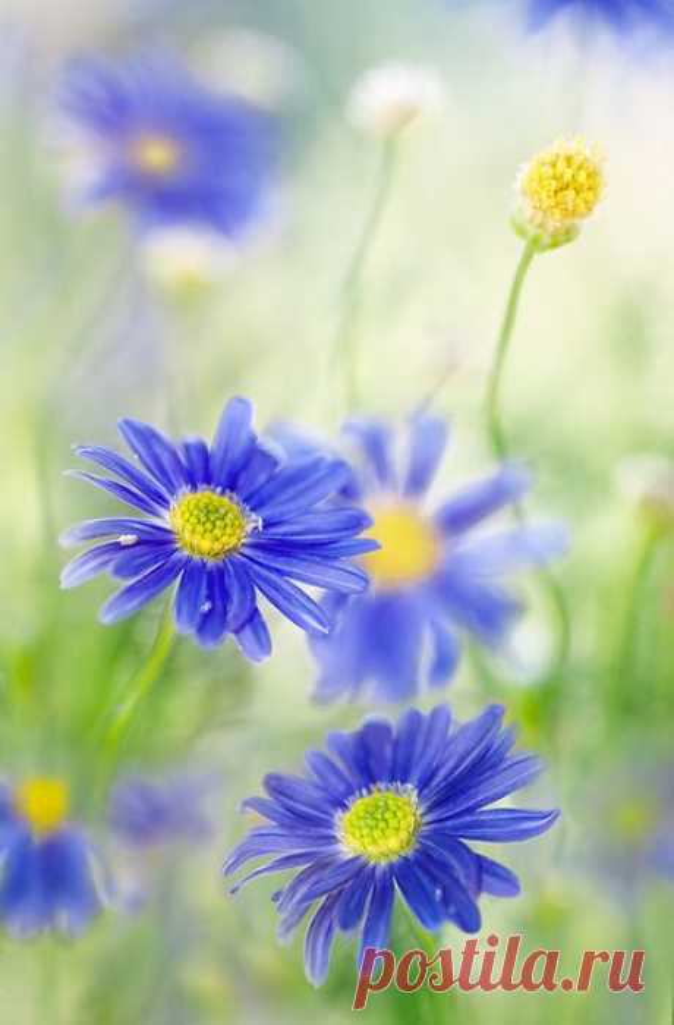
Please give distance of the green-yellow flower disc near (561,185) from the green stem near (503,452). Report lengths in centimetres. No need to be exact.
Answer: 3 cm
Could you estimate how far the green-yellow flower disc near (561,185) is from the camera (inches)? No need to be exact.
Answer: 9 in
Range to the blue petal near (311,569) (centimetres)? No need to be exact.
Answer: 21 cm
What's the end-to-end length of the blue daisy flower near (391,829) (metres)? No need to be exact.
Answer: 0.03 m
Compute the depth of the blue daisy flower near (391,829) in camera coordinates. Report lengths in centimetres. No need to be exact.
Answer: 21 cm
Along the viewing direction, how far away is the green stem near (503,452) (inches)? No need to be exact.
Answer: 9 in
